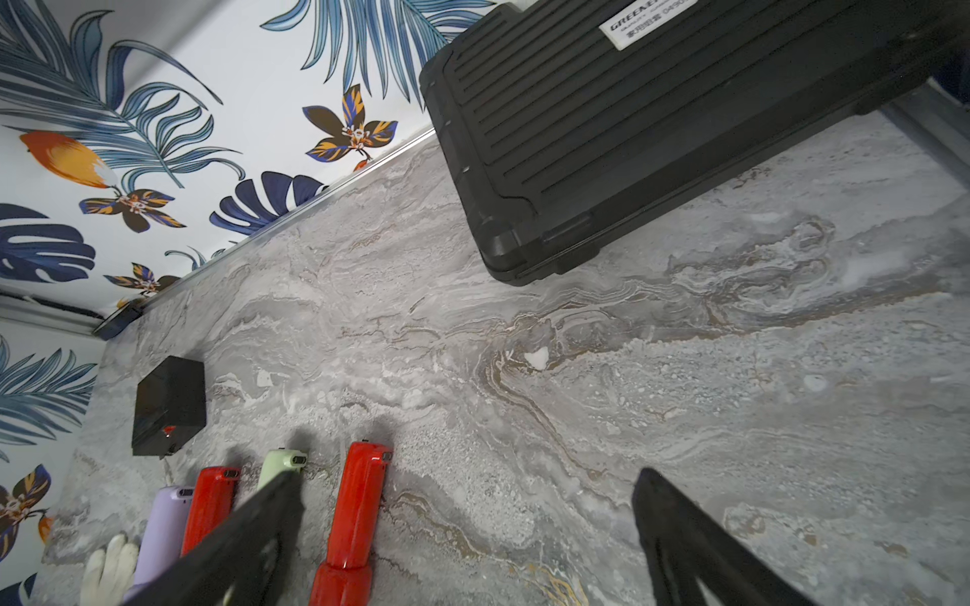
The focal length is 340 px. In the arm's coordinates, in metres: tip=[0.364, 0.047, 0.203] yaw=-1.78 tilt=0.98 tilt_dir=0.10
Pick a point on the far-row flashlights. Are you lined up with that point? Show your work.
Far-row flashlights: pixel (357, 503)
Going straight down, the gripper lands at: (576, 479)
Gap right in the image ≈ -0.181 m
Gap up in the image ≈ -0.019 m
Image right, in the arm's axes = (cos(yaw), sin(yaw)) = (cos(-1.78), sin(-1.78)) = (-0.208, -0.978)
Image up, in the arm's axes = (-sin(yaw), cos(yaw)) = (0.978, -0.208)
Move = gap right × image right + gap up × image up = -0.181 × (-0.208, -0.978) + (-0.019) × (0.978, -0.208) = (0.019, 0.181) m
Target = tip + move = (0.364, 0.047) + (0.019, 0.181) = (0.383, 0.228) m
Length of the move = √(0.019² + 0.181²) = 0.182 m
Lined up (within 0.02 m)? 0.182 ≥ 0.02, so no
